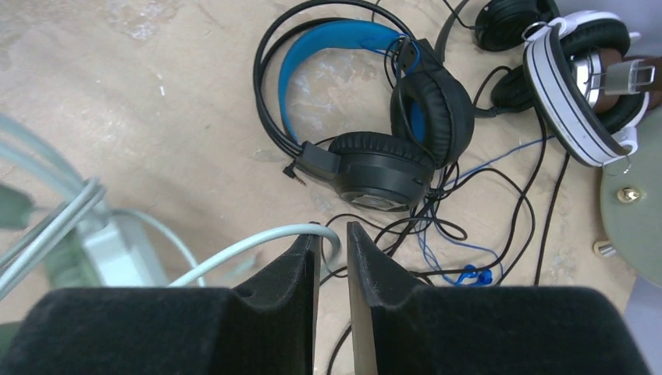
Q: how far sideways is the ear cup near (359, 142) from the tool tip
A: Right by 21 mm.
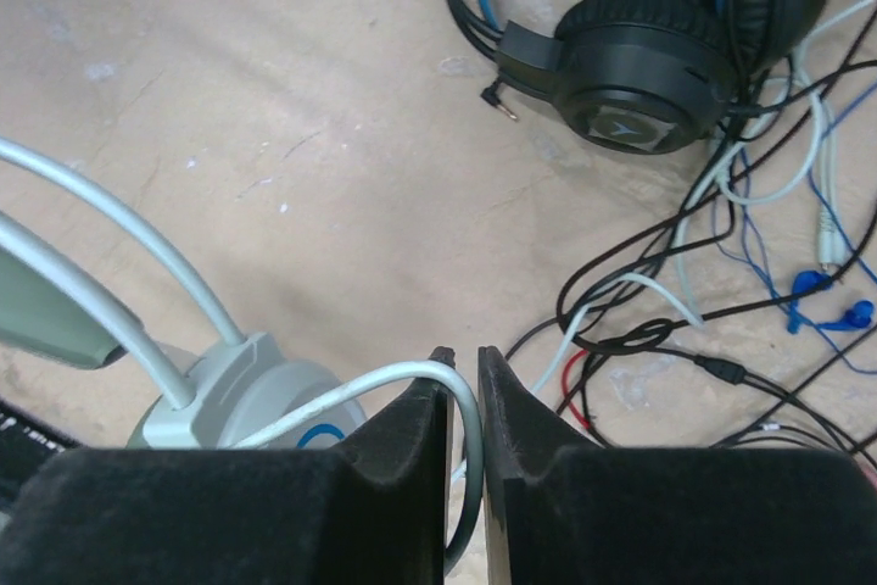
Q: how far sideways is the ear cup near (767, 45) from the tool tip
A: Right by 154 mm.
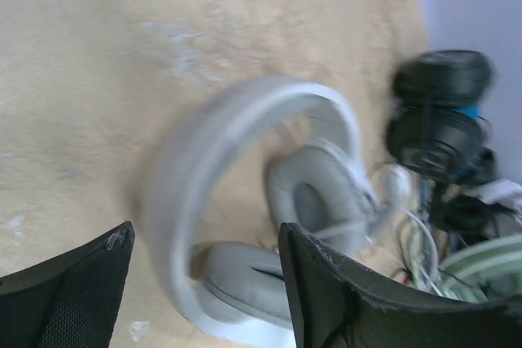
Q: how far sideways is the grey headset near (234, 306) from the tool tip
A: Right by 11 mm.
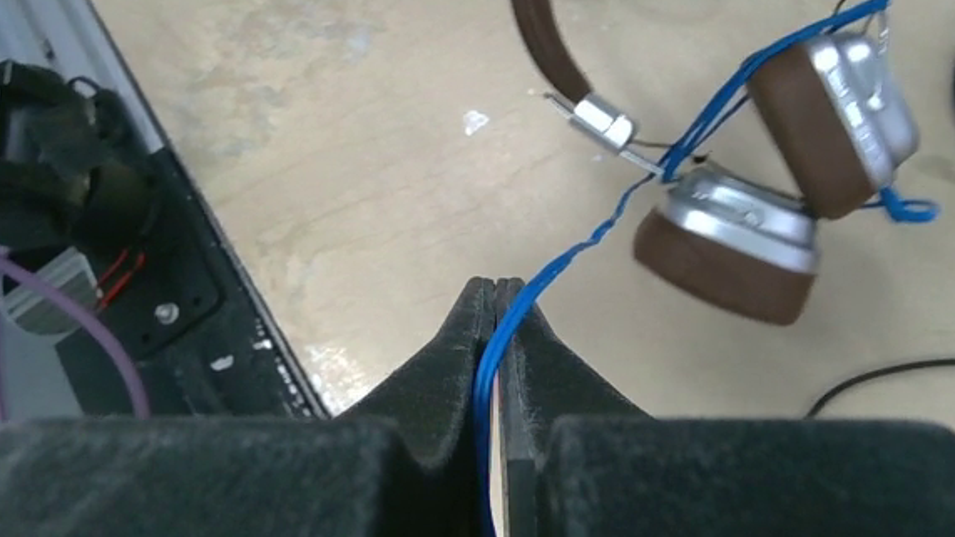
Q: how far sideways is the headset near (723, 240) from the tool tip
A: Right by 85 mm.
